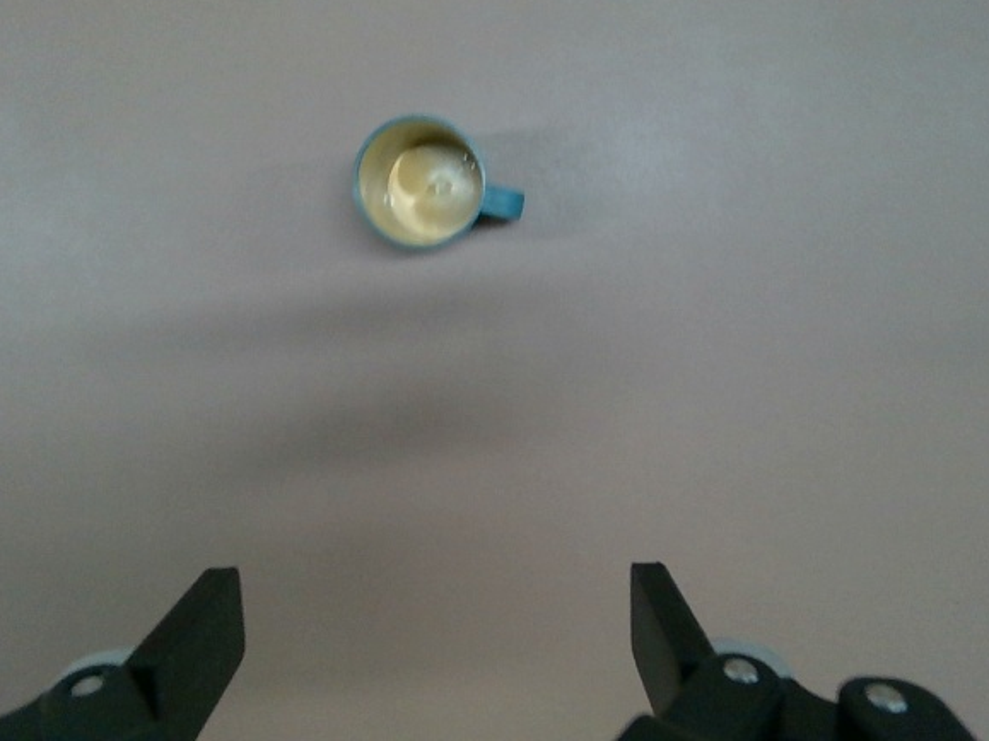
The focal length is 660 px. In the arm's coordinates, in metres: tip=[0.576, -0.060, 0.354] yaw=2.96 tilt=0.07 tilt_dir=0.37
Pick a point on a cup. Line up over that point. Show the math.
Cup: pixel (422, 181)
Going straight down, the gripper lands at: (493, 339)
Offset right in the picture ≈ -0.052 m
Offset up in the picture ≈ 0.121 m
Picture right, in the arm's axes = (cos(yaw), sin(yaw)) = (cos(2.96), sin(2.96)) = (-0.984, 0.181)
Picture up, in the arm's axes = (-sin(yaw), cos(yaw)) = (-0.181, -0.984)
Move = offset right · picture right + offset up · picture up = -0.052 · (-0.984, 0.181) + 0.121 · (-0.181, -0.984) = (0.029, -0.128) m
New position = tip + move = (0.576, -0.060) + (0.029, -0.128) = (0.605, -0.188) m
Length of the move = √(0.029² + (-0.128)²) = 0.131 m
Lined up before the move (within 0.02 m)? 0.131 ≥ 0.02, so no
